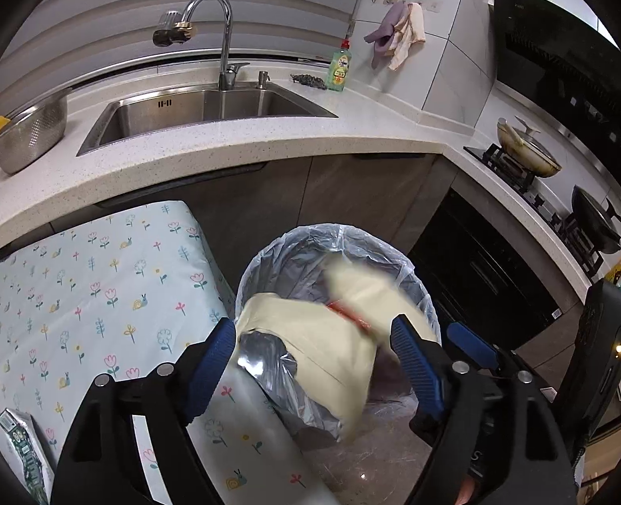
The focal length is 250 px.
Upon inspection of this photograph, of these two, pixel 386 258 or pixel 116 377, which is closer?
pixel 116 377

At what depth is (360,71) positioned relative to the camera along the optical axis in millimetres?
814

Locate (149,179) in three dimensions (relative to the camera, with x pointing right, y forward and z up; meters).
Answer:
(-0.232, 0.289, 0.104)

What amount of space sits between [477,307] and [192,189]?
36.83 inches

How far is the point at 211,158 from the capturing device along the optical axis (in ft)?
1.075

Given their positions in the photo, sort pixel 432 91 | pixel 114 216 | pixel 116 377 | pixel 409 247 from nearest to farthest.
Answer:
pixel 116 377
pixel 114 216
pixel 432 91
pixel 409 247

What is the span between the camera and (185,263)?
0.255m

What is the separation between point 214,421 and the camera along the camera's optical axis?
157 millimetres

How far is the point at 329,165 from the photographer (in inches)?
19.44

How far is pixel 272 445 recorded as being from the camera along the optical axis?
0.154 meters

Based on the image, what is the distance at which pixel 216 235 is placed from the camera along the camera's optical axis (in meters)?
0.462

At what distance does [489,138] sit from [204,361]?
141.2cm

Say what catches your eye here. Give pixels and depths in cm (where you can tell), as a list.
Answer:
- table (91,296)
- pale yellow bag (311,340): 15.6 cm
- bin (420,290): 30.0 cm

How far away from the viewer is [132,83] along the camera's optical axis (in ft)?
1.587

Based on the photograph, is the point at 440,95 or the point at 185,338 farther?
the point at 440,95

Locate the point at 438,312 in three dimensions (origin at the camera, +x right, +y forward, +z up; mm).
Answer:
(530, 907, -249)

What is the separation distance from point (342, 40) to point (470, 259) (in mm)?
1045

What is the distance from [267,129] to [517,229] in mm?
720
